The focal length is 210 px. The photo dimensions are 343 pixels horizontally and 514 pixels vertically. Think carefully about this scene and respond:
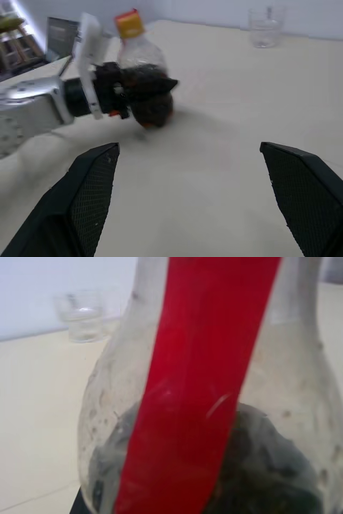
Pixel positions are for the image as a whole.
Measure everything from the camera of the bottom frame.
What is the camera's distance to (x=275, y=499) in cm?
11.6

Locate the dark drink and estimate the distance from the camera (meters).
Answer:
[256, 472], 0.127 meters

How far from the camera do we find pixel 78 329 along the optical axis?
1.288 feet

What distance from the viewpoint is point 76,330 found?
0.397 m

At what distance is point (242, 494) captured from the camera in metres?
0.115

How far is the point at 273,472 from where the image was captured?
12.8 centimetres

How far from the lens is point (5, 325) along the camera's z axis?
0.421 m

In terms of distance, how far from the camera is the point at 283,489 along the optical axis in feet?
0.396
